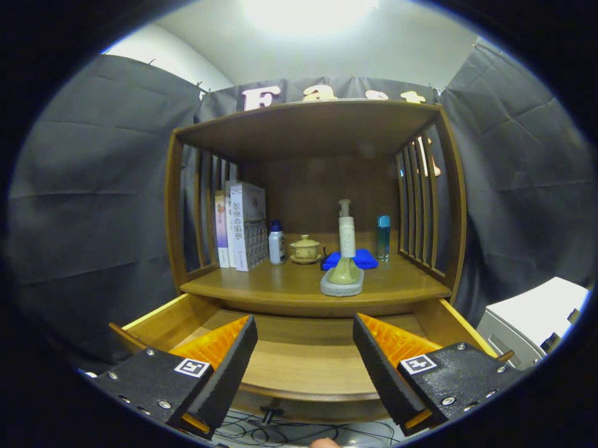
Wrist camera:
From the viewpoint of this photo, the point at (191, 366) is 5.8 centimeters away.
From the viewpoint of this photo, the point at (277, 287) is 38.2 centimeters away.
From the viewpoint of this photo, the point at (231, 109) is 121.6 centimeters away.
